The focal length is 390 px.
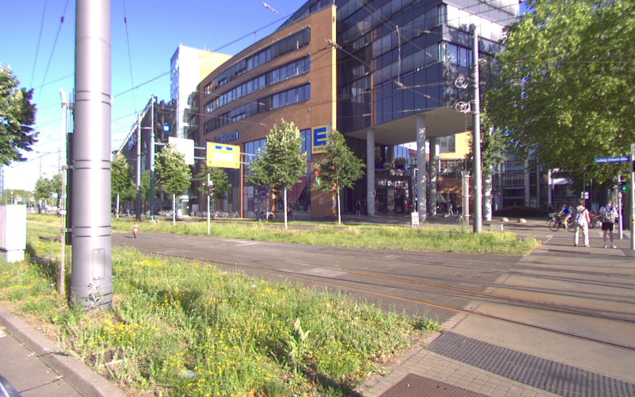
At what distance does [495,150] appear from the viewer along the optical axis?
25510mm

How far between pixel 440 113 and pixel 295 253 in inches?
1035

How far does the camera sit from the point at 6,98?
12.7m

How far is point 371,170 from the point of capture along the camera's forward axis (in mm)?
43043

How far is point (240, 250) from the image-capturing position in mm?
15041

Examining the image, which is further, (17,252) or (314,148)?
(314,148)

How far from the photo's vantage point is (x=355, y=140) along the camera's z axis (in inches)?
1944

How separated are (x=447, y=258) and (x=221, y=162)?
1141 inches

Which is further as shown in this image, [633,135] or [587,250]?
[633,135]

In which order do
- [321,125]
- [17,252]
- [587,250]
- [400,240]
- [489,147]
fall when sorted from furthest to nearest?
[321,125], [489,147], [400,240], [587,250], [17,252]

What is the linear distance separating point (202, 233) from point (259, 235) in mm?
3623

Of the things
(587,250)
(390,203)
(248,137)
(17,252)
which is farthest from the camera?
(248,137)

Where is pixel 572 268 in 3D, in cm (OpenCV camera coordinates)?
(698, 185, 1081)

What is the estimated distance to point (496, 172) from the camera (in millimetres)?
26266

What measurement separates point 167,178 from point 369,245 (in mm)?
18150

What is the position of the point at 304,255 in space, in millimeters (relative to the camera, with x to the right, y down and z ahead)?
(-437, 1909, 13698)

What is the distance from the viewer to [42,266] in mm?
9196

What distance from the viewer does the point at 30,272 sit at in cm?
804

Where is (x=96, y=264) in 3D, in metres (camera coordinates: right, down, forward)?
(-5.35, 1.55, 9.52)

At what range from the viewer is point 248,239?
65.9 ft

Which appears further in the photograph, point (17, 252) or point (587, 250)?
point (587, 250)

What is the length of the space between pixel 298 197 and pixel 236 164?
1019 cm

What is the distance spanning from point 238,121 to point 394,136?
22.4 m
